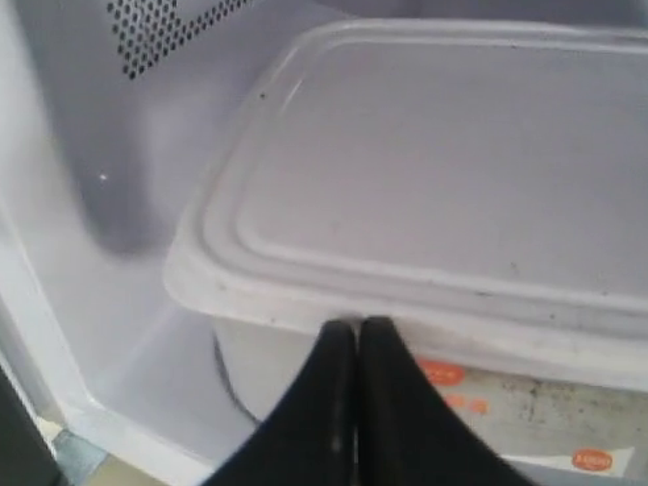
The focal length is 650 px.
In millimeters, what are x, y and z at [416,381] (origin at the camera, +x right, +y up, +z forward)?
(13, -20, 93)

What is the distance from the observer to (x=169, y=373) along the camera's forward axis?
200 millimetres

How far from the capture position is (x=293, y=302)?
126mm

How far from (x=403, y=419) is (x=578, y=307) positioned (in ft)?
0.172

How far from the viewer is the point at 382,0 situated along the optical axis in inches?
13.22

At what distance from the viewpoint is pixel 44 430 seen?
0.650ft

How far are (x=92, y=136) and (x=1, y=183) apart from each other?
4.7 cm

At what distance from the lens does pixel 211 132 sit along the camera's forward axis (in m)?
0.240

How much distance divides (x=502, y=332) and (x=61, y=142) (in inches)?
4.19

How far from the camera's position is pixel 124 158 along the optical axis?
198mm

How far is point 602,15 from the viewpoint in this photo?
332mm

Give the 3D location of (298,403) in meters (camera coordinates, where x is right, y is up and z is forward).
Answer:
(-0.003, -0.021, 0.088)

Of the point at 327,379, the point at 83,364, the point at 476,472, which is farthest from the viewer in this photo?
the point at 83,364

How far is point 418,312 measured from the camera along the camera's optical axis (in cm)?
12.0

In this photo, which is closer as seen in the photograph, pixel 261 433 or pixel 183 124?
pixel 261 433

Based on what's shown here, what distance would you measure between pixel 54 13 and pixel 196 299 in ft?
0.268

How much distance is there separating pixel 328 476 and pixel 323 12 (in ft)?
0.901

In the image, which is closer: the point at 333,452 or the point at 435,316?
the point at 333,452

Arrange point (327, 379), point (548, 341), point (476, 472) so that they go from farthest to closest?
1. point (548, 341)
2. point (327, 379)
3. point (476, 472)

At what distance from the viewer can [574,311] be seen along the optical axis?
0.119 metres

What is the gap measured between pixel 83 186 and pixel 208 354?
6.5 cm

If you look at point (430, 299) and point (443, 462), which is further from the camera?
point (430, 299)

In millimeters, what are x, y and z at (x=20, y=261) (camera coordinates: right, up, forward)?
(-69, -4, 153)
